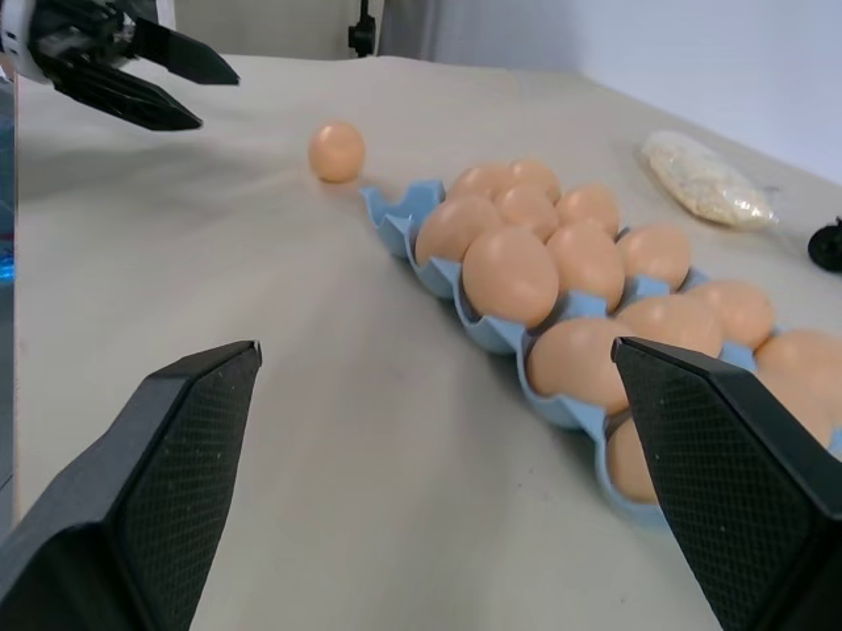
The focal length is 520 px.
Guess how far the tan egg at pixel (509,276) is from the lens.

Around 22.2 cm.

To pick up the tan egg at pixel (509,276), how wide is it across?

Around 4.2 cm.

